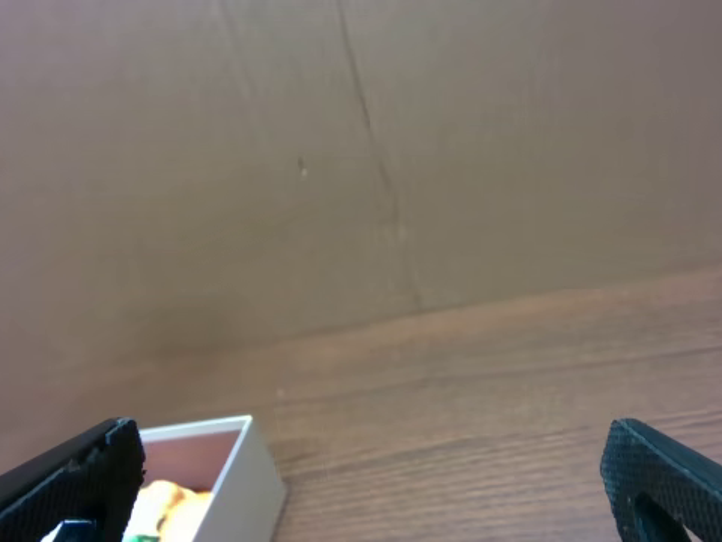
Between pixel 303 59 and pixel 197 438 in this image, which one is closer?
pixel 197 438

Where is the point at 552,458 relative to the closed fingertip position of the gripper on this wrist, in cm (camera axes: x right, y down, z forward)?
(15.7, 12.0, 30.3)

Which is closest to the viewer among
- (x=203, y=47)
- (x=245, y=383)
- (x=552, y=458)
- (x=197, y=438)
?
(x=552, y=458)

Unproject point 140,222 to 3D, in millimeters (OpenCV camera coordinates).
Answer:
(-319, -71, 709)

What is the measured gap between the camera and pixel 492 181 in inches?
23.60

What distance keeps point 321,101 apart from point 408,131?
0.370 feet

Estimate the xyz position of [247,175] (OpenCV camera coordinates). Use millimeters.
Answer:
(-151, -127, 651)

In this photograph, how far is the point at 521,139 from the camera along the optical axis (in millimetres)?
573

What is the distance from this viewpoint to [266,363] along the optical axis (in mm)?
688

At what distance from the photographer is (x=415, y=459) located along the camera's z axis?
1.453ft

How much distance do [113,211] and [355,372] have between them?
42.5 centimetres

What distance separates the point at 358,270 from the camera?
0.68m

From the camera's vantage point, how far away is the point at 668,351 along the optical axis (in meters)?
0.47

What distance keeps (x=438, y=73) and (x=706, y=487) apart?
21.94 inches

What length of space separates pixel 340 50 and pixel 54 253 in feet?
1.78

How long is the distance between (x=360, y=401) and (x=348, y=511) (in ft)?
0.48

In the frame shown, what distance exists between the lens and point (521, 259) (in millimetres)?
634

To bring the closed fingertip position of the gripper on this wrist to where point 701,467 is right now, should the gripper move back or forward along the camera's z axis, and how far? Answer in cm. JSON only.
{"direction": "back", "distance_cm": 2.4}

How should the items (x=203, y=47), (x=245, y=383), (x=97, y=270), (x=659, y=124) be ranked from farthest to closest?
(x=97, y=270) → (x=245, y=383) → (x=203, y=47) → (x=659, y=124)

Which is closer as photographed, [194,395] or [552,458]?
[552,458]

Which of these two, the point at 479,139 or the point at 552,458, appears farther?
the point at 479,139

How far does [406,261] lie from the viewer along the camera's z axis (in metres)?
0.66

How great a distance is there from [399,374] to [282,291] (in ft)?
0.77

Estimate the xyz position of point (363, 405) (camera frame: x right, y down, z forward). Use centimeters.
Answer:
(0.3, 14.8, 53.8)

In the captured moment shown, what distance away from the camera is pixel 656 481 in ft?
0.25

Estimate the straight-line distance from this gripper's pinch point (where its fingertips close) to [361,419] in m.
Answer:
0.44

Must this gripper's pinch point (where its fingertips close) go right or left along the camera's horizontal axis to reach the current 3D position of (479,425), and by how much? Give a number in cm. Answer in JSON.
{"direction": "right", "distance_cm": 11.1}
